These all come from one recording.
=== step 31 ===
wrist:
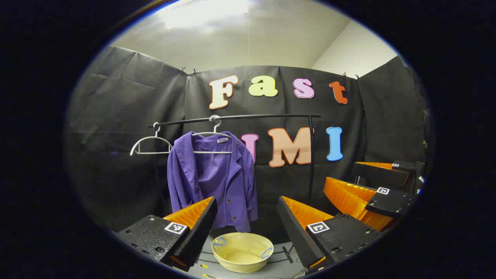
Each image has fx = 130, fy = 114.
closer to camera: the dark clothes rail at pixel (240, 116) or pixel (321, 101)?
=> dark clothes rail at pixel (240, 116)
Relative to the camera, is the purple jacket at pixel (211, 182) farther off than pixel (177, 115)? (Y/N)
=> N
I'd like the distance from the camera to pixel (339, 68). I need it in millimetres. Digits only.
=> 901
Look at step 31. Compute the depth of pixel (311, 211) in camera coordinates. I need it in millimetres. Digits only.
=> 97
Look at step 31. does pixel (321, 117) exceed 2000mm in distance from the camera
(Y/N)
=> N
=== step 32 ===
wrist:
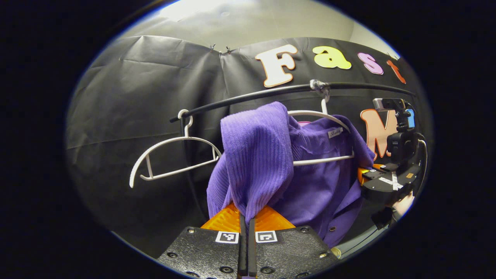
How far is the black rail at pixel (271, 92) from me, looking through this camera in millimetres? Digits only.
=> 245
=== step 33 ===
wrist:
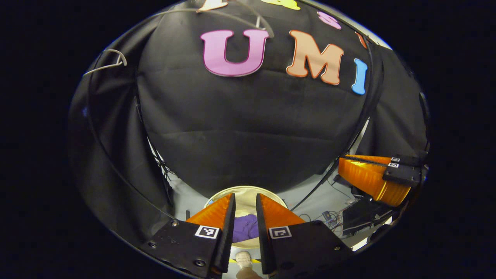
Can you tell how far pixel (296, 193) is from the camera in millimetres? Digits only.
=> 1001
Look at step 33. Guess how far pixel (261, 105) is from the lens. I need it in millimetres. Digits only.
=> 537
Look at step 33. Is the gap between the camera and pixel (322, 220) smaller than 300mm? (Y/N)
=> N
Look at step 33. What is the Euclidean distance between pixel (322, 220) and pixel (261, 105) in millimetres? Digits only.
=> 1071
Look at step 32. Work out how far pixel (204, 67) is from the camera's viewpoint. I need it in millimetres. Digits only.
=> 590
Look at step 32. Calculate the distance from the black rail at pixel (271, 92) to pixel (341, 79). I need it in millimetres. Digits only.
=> 525
